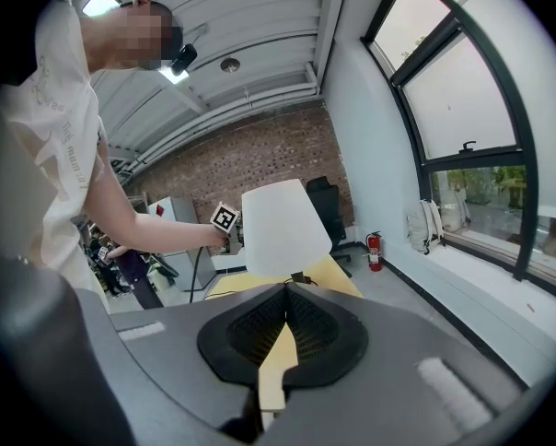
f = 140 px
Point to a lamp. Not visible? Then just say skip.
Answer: (280, 227)
